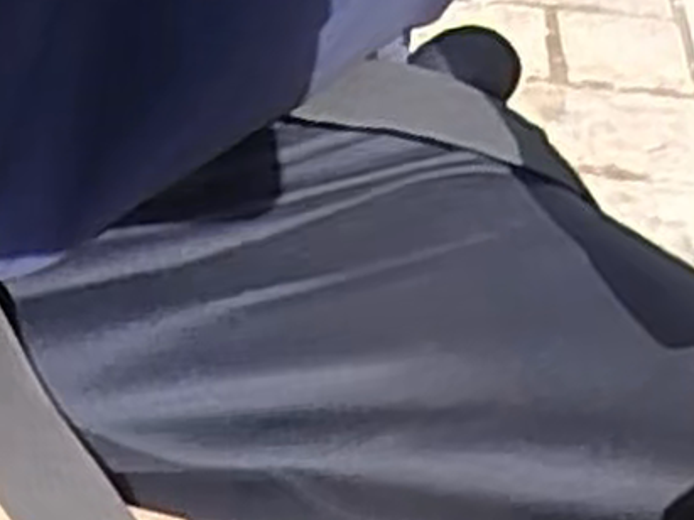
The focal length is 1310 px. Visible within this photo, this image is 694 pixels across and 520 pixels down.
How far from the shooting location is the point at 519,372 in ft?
1.22

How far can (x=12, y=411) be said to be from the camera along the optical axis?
40.2 centimetres

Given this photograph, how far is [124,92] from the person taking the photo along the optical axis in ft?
0.80

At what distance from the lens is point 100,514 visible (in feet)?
1.36

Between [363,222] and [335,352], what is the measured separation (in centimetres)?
6.1

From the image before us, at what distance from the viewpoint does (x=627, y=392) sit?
14.05 inches

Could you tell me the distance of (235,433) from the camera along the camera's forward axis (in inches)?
14.98

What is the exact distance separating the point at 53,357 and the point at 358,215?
11.1cm

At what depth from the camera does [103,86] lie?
241 millimetres

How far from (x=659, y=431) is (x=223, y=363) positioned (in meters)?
0.13

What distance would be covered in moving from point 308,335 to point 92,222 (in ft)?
0.42

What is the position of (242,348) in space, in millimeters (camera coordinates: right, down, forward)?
(-32, 27, 399)

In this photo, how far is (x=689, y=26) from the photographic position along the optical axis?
1456mm

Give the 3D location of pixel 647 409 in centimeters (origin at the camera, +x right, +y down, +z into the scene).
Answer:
(7.7, 3.8, 35.0)

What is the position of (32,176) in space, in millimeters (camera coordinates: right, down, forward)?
(-62, -17, 256)

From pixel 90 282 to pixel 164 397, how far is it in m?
0.05

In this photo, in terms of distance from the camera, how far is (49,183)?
0.26 metres
